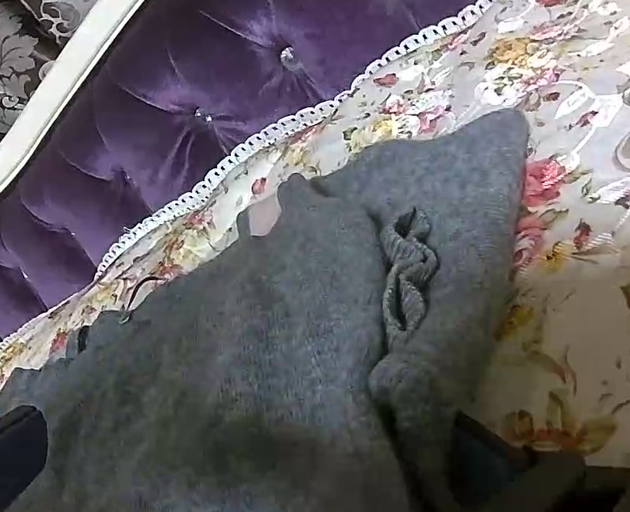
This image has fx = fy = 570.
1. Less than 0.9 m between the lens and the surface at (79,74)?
Yes.
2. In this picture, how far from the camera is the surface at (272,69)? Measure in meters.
0.41 m or so.
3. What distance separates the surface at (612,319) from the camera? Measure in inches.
It's 5 in away.
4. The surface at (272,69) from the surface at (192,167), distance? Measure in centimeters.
About 10 cm.
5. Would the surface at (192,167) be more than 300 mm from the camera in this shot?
Yes.
